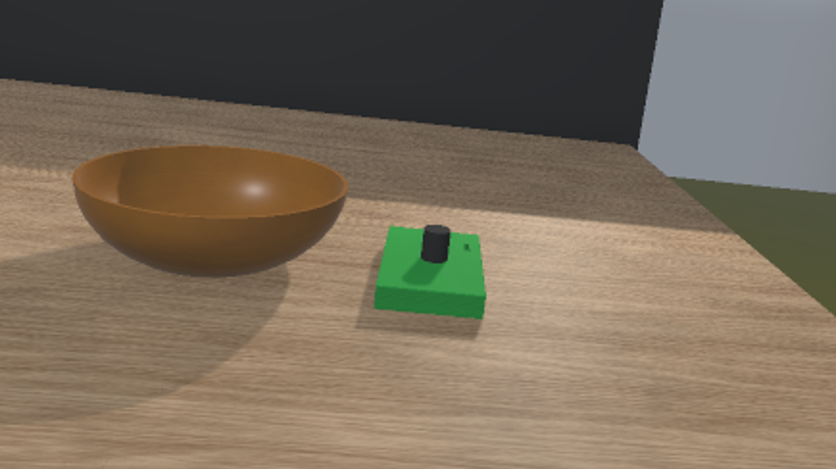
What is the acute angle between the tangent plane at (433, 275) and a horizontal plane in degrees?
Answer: 0
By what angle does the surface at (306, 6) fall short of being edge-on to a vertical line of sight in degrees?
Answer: 0
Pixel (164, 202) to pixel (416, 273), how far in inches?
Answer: 8.3
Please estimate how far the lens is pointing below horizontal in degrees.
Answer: 19
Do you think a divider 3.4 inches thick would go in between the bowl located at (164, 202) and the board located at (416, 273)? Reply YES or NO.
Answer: NO
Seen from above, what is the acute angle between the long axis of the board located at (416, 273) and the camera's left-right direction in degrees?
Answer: 88
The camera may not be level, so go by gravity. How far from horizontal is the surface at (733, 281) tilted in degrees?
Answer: 0
